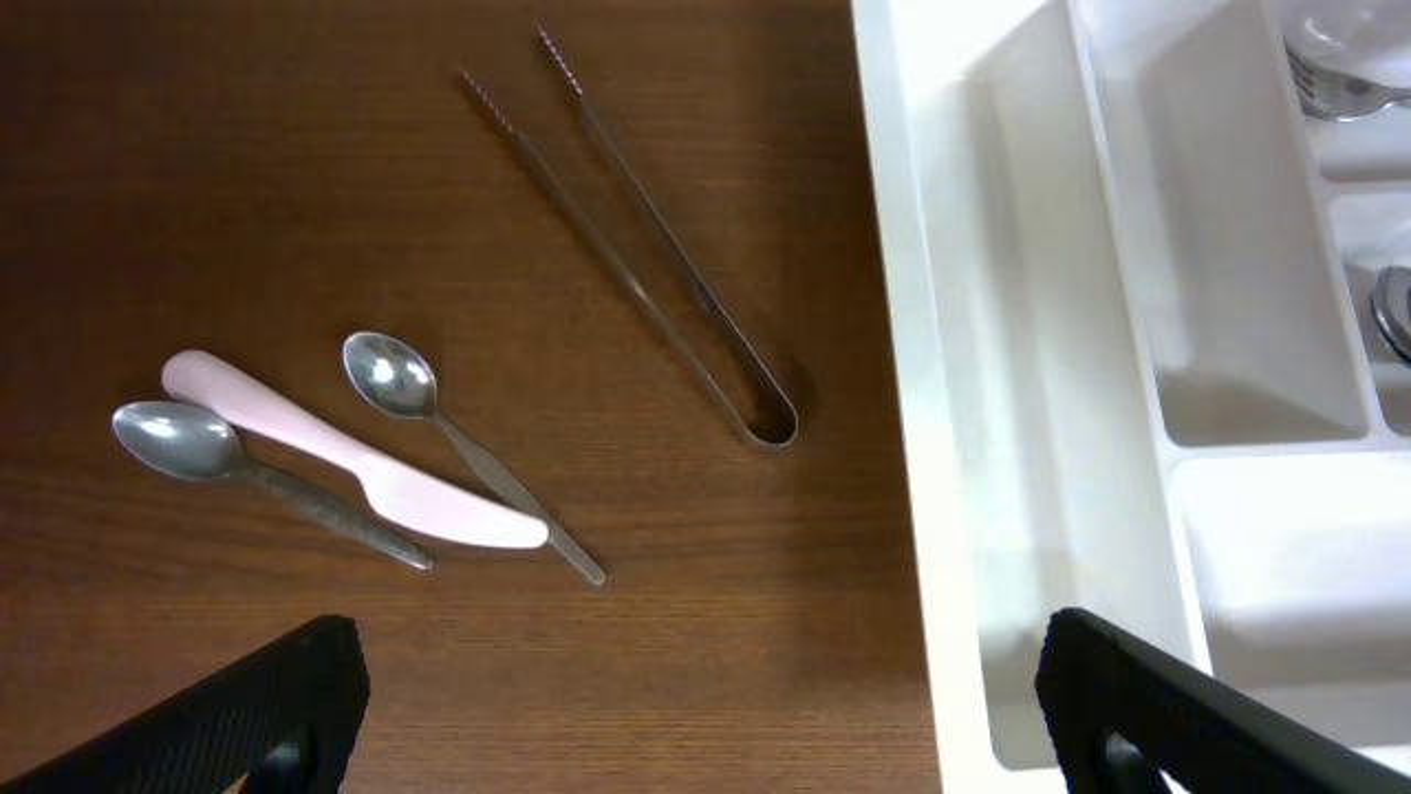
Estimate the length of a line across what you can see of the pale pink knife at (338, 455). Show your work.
Physical size: about 16.9 cm
Edges: (163, 368), (522, 548)
Size in pixels = sqrt((522 - 163)^2 + (548 - 368)^2) = 402 px
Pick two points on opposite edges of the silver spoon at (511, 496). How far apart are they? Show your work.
Physical size: about 13.9 cm
Edges: (351, 336), (599, 584)
Size in pixels = sqrt((599 - 351)^2 + (584 - 336)^2) = 351 px
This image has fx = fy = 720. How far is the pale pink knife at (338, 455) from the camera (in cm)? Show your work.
Distance from the camera = focal length * physical size / size in pixels = 720 * 16.9 / 402 = 30.3 cm
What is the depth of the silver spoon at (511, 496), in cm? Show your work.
Distance from the camera = focal length * physical size / size in pixels = 720 * 13.9 / 351 = 28.5 cm
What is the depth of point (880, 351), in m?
0.309
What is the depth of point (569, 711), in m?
0.273
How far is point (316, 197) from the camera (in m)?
0.318
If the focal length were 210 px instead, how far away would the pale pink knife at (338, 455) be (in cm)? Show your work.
Distance from the camera = focal length * physical size / size in pixels = 210 * 16.9 / 402 = 8.8 cm
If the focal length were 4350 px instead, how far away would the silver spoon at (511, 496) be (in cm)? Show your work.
Distance from the camera = focal length * physical size / size in pixels = 4350 * 13.9 / 351 = 172.3 cm
